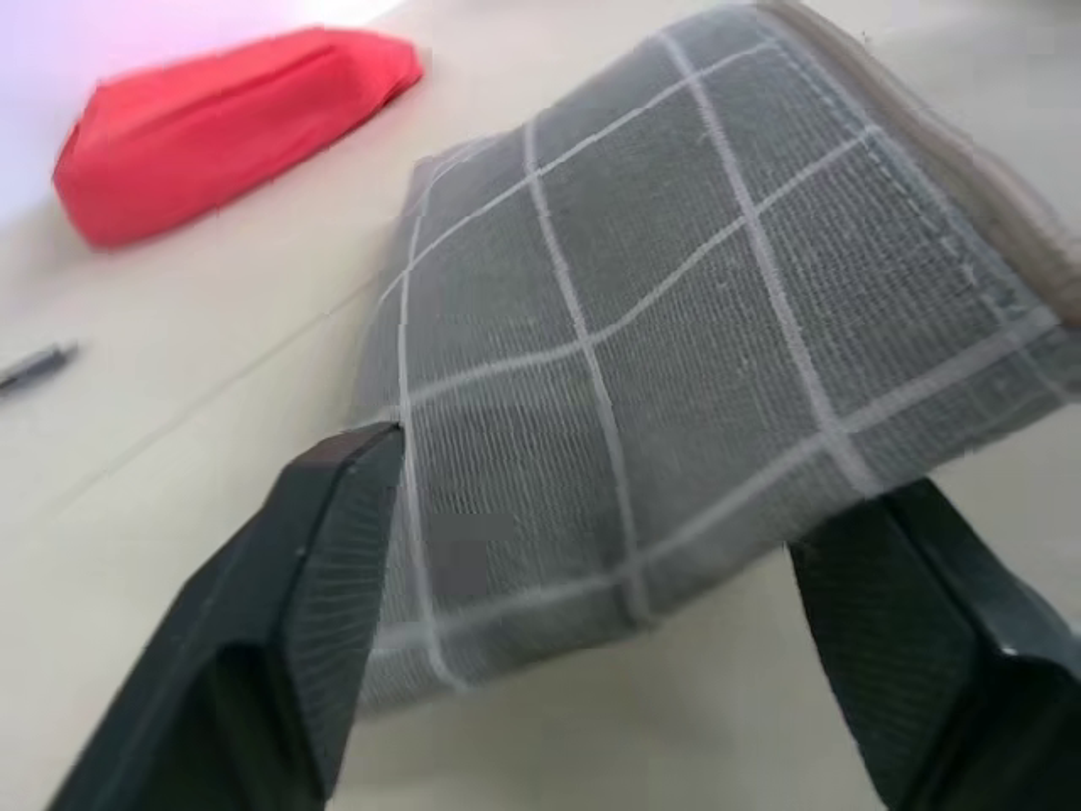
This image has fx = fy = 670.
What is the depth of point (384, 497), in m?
0.097
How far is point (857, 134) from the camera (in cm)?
9.2
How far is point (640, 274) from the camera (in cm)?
11.2
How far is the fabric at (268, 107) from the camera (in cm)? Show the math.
True size ≈ 21.0 cm
Opposite edges: (56, 185), (417, 54)
Size in the image = √((417 − 56)² + (185 − 54)²) = 384 px
Depth = focal length × true size / size in the image = 670 × 21.0 / 384 = 36.6 cm
